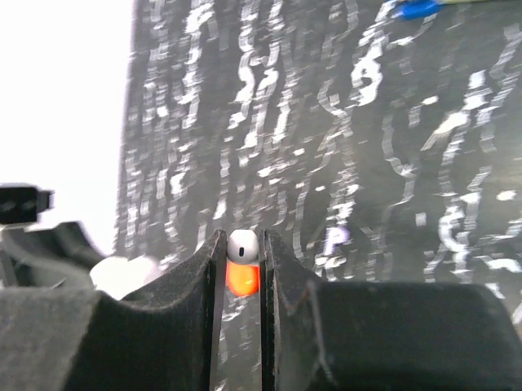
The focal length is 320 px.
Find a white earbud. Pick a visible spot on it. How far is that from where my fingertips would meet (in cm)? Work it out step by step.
Where the fingertips would meet: pixel (244, 234), depth ≈ 14.9 cm
White earbud: pixel (241, 244), depth ≈ 13.5 cm
Forward = object depth - fingertip depth = 13.5 - 14.9 = -1.4 cm
Right of the fingertips ≈ 0.0 cm
Down from the fingertips ≈ 0.3 cm
Straight-line distance = √(forward² + right² + down²) = √((-1.4)² + 0.0² + 0.3²) = 1.4 cm
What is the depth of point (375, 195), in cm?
28.7
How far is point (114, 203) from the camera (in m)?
0.73
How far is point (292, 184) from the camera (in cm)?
35.5
